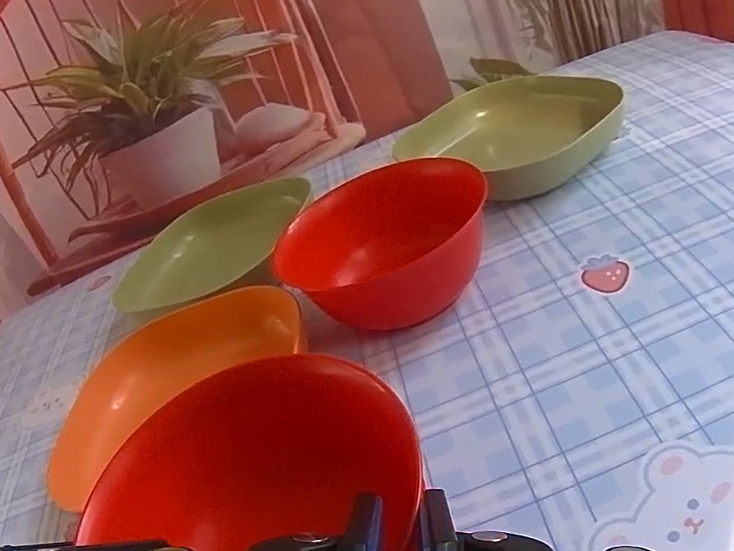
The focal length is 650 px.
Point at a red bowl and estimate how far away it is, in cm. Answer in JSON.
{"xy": [359, 257], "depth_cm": 36.7}
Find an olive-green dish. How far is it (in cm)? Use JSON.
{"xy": [531, 133], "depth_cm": 43.9}
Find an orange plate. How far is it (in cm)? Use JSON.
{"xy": [249, 324], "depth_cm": 35.2}
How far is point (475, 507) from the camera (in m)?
0.24
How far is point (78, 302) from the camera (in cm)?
53.6
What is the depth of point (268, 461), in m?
0.20
